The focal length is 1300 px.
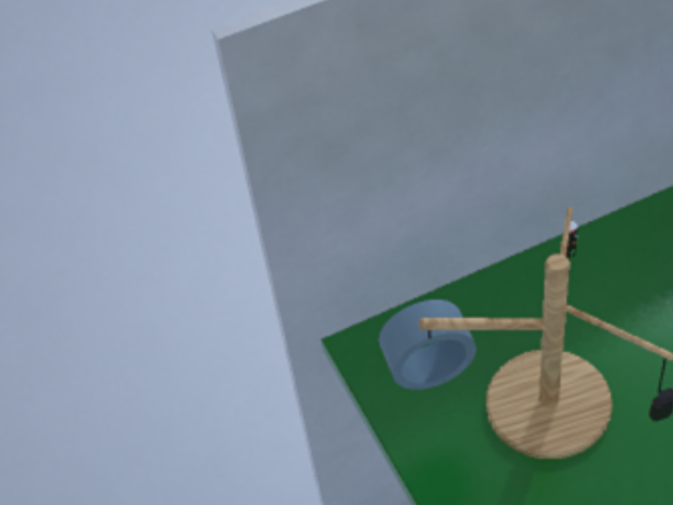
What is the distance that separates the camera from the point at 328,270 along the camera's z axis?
1812 millimetres

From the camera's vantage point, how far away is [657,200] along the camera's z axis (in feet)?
5.741

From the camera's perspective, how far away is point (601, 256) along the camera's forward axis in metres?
1.698

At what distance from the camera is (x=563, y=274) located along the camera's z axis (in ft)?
4.404

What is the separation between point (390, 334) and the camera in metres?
1.410

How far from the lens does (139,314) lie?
274.2cm

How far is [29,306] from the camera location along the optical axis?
109.59 inches

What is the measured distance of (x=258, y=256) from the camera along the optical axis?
2810 mm

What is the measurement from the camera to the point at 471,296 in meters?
1.678
